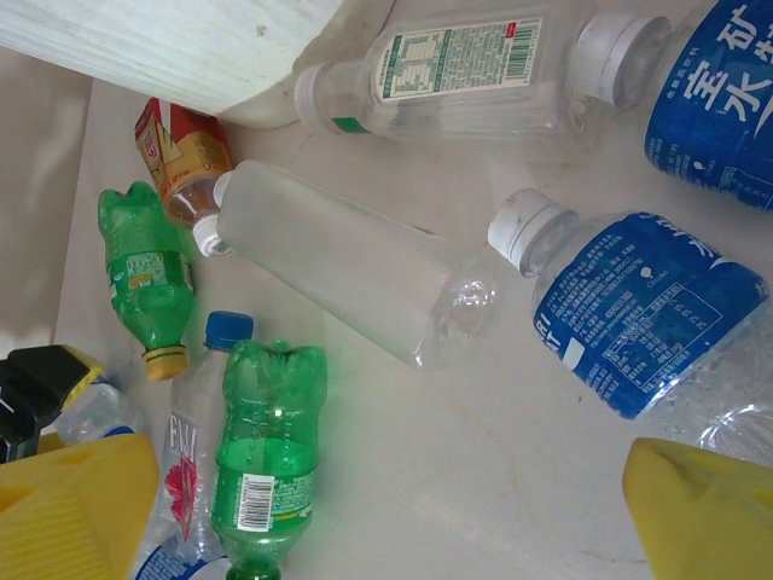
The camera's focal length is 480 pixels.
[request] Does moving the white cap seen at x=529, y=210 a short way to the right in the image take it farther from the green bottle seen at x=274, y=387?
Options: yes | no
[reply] yes
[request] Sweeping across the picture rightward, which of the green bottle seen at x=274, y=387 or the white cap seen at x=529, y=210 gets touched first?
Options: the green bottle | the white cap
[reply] the green bottle
